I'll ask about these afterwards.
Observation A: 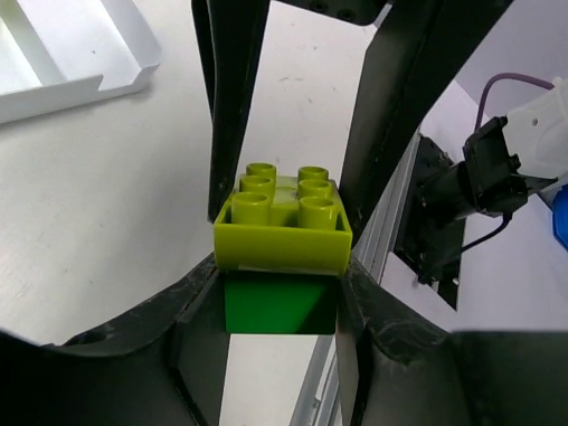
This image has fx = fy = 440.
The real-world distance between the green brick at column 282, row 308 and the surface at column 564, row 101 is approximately 0.358 meters.
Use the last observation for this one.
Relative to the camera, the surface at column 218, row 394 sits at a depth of 0.115 meters.
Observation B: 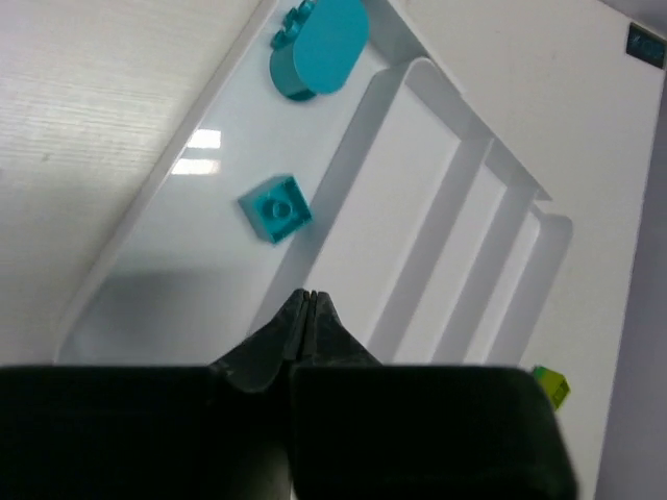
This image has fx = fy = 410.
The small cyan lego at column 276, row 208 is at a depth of 0.247 meters.
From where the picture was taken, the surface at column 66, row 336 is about 0.211 meters away.
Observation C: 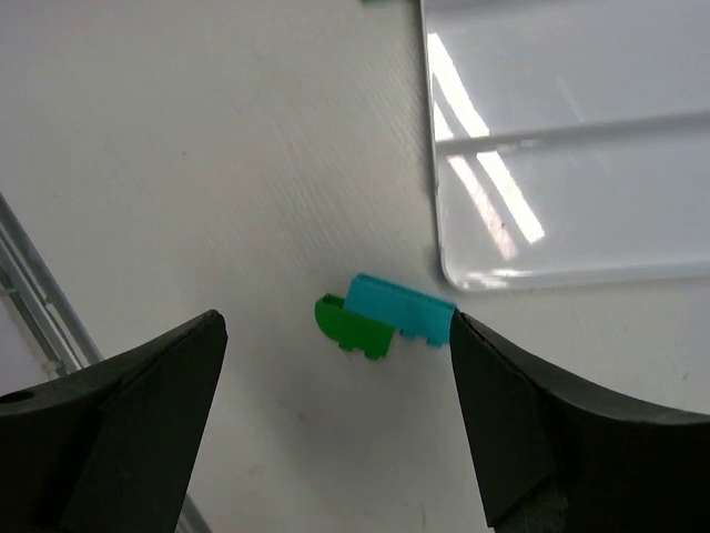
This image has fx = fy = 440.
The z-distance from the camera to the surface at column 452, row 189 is 0.259 meters.
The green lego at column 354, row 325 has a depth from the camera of 0.247 meters.
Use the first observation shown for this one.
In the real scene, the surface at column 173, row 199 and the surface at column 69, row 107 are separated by 0.097 meters, point to point.
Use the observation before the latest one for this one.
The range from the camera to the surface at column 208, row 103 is 0.212 meters.
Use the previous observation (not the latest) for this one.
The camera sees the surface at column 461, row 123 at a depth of 0.321 meters.
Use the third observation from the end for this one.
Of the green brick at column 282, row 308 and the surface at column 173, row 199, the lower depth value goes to the green brick at column 282, row 308.
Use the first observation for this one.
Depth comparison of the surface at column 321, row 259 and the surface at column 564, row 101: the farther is the surface at column 564, row 101.
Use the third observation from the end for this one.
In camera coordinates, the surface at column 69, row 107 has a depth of 0.316 meters.
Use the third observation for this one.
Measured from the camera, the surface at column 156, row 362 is 0.100 meters away.
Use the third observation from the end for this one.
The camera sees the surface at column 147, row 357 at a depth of 0.065 meters.
